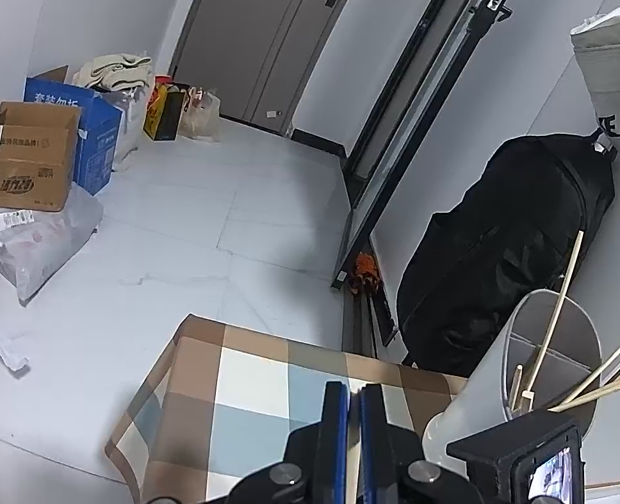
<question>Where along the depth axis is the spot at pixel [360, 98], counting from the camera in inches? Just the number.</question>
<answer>91.9</answer>
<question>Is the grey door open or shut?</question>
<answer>The grey door is shut.</answer>
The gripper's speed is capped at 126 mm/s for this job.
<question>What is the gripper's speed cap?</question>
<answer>126 mm/s</answer>
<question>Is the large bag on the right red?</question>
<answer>No, the large bag on the right is black.</answer>
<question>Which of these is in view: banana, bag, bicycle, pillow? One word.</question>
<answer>Bag</answer>
